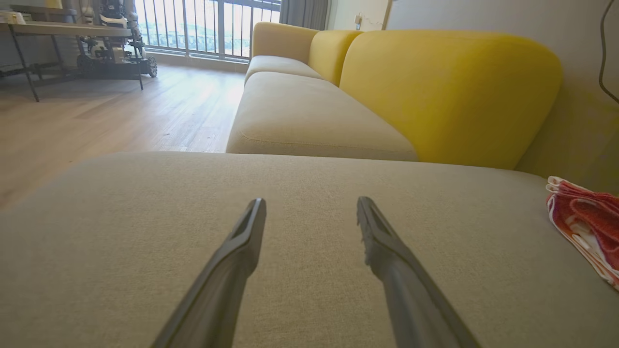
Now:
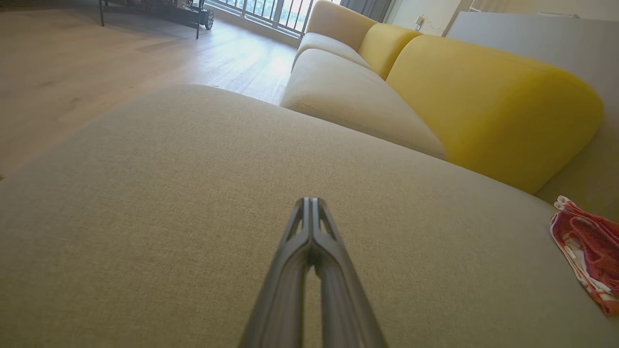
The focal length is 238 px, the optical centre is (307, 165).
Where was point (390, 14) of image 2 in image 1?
[329, 20]
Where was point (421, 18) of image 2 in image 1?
[359, 17]
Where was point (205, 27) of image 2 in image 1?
[149, 75]
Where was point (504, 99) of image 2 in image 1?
[456, 79]
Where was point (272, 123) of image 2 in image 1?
[194, 184]
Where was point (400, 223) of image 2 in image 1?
[364, 285]
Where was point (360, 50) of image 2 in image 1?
[308, 61]
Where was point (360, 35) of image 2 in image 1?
[305, 46]
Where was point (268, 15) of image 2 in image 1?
[212, 49]
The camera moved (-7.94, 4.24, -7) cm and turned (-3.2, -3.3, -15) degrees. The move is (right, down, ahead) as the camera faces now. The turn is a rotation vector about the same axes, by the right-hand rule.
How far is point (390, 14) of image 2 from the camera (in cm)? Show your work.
In image 1: (329, 20)
Lens distortion: small
Corrected for the turn = (329, 20) rotated by (3.2, 3.3, 15) degrees = (384, 13)
Disparity in x = 384 - 390 = -6 px, too small to triangulate
Depth by eye ≈ 268.4 cm
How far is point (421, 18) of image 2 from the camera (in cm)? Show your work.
In image 1: (359, 17)
Lens distortion: small
Corrected for the turn = (359, 17) rotated by (3.2, 3.3, 15) degrees = (416, 17)
Disparity in x = 416 - 421 = -5 px, too small to triangulate
Depth by eye ≈ 191.5 cm
